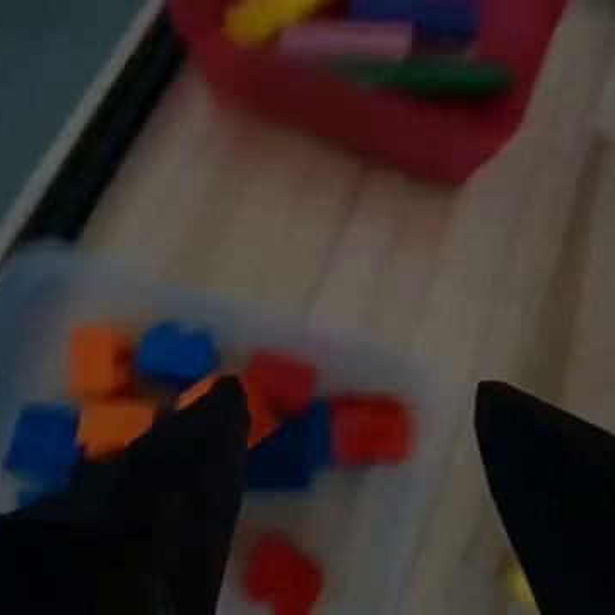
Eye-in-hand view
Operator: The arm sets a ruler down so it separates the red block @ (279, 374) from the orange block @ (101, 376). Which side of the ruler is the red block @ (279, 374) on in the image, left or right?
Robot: Right.
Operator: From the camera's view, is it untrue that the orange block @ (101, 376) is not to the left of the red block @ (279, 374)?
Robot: Yes.
